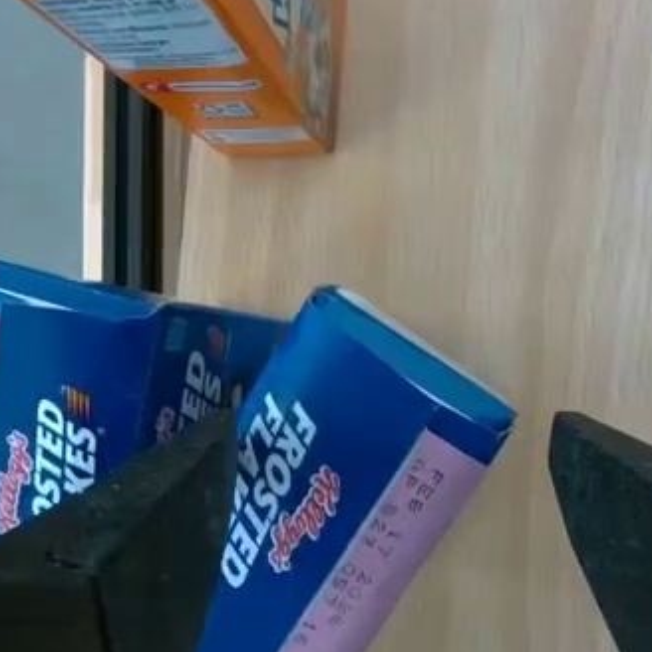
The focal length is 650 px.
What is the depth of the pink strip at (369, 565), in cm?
10.4
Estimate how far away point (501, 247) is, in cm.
22.3
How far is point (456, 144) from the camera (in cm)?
22.7
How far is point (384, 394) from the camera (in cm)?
10.0
